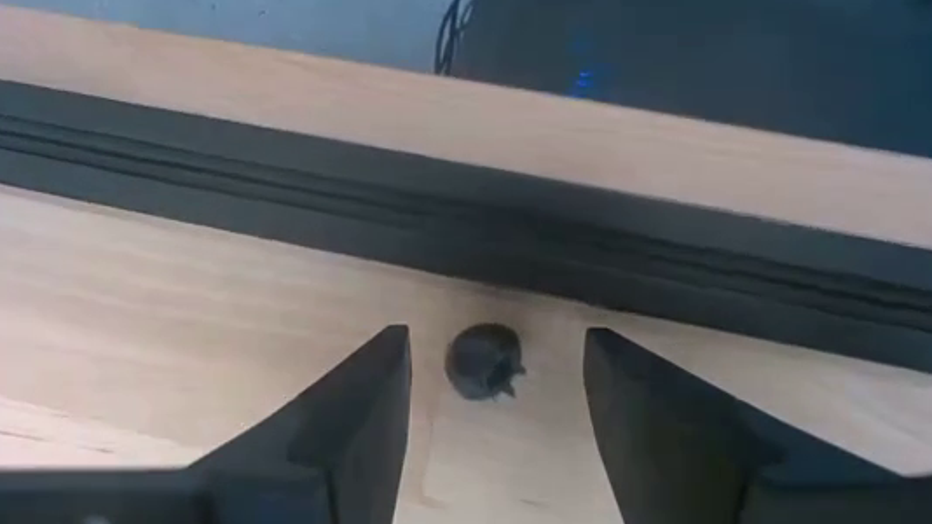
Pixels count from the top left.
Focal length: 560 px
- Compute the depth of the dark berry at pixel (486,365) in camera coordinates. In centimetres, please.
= 11
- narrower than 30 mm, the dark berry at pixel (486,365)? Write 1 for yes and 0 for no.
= 1
